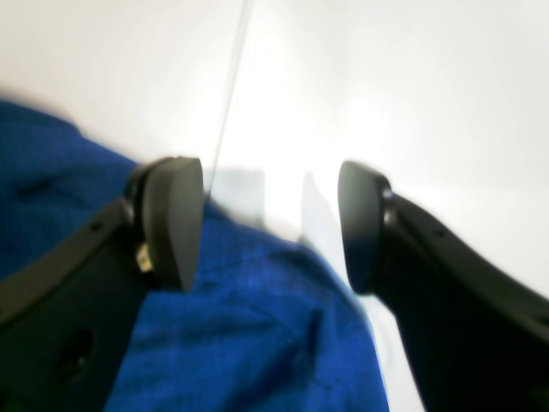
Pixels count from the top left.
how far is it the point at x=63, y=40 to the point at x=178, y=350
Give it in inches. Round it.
Around 7 inches.
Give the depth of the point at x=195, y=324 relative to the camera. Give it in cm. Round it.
Around 18 centimeters.
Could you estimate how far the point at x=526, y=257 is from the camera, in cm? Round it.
Around 19 centimeters.
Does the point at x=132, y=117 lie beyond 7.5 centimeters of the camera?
Yes.
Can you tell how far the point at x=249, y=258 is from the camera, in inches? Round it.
Around 6 inches.
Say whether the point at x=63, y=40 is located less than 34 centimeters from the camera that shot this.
Yes.
